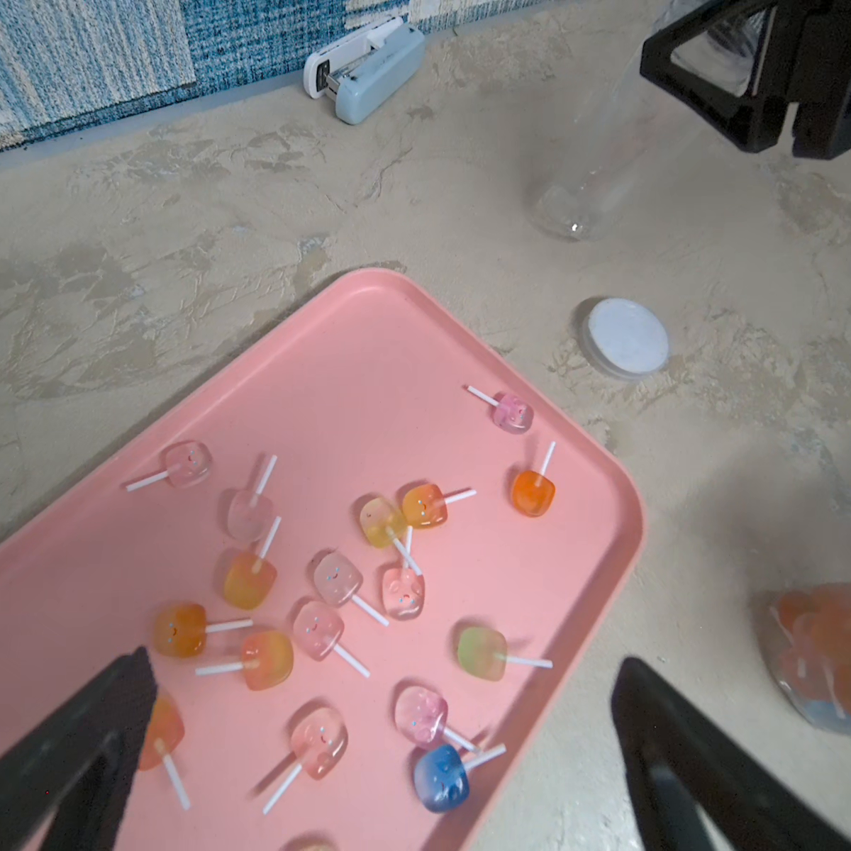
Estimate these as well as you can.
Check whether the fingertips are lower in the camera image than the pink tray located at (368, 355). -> Yes.
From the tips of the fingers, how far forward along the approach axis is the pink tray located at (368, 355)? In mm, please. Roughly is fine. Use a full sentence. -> The forward distance from the fingertips along the approach axis to the pink tray located at (368, 355) is 204 mm.
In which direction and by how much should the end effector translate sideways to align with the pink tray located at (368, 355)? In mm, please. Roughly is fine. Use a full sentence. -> The left-right offset of the pink tray located at (368, 355) with respect to the end effector is 9 mm left.
